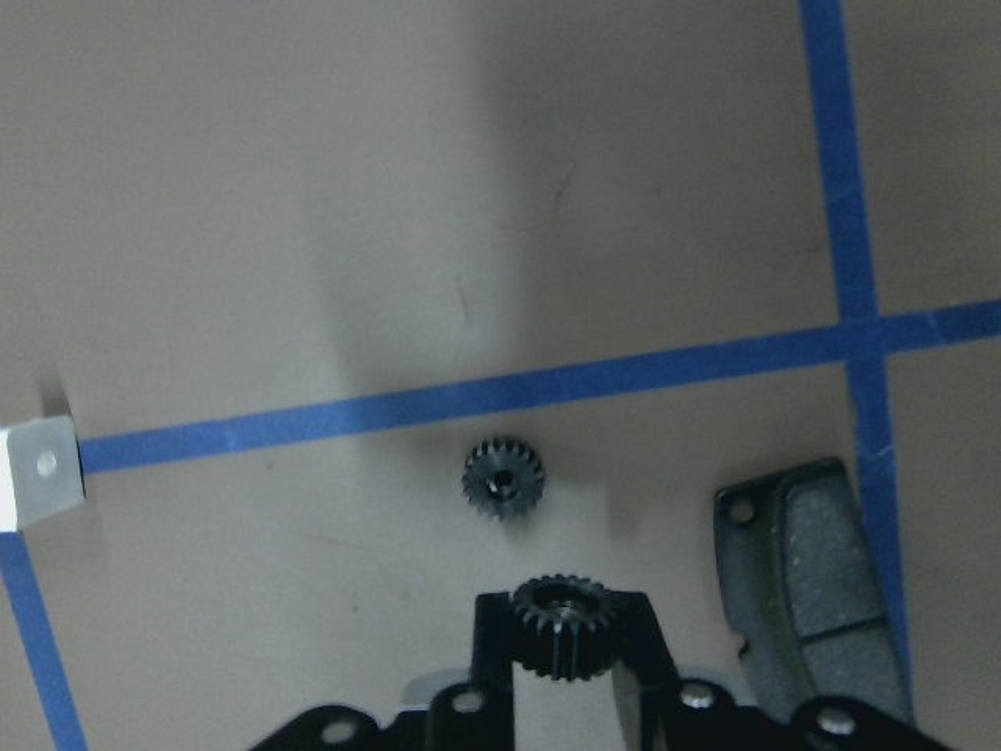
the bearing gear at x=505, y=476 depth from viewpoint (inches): 7
